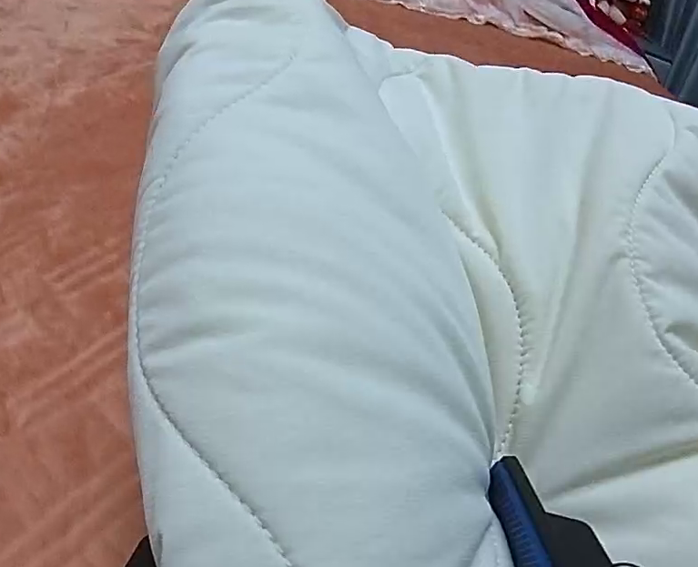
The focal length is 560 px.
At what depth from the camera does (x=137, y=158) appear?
0.57 m

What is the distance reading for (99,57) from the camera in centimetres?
76.3

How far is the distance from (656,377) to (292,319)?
0.08 m

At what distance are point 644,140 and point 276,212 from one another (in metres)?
0.11

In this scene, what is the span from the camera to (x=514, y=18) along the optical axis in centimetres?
130.8

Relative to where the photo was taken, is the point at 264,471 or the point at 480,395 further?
the point at 480,395

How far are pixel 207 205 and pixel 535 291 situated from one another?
0.249 ft

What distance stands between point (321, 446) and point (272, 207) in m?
0.05

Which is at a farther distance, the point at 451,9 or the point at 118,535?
the point at 451,9

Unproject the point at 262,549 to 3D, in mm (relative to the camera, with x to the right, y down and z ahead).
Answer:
(-14, 43, 83)

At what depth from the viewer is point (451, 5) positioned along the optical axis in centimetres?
127.1

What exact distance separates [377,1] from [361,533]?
1.35m

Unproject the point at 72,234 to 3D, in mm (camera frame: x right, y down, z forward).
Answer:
(-253, -49, 470)

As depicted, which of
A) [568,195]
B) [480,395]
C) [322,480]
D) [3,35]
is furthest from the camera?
[3,35]

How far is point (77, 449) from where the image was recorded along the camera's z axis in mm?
325

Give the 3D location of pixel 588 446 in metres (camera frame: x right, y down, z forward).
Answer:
(0.051, 0.034, 0.109)

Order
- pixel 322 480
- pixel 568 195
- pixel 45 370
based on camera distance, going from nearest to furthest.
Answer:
pixel 322 480
pixel 568 195
pixel 45 370

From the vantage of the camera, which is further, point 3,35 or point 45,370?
point 3,35

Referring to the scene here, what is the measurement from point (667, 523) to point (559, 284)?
6.1cm

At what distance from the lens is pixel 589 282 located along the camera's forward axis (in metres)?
0.12

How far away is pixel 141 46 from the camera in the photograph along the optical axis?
815 mm

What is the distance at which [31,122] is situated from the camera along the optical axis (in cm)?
60.3

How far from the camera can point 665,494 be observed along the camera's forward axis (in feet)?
0.33
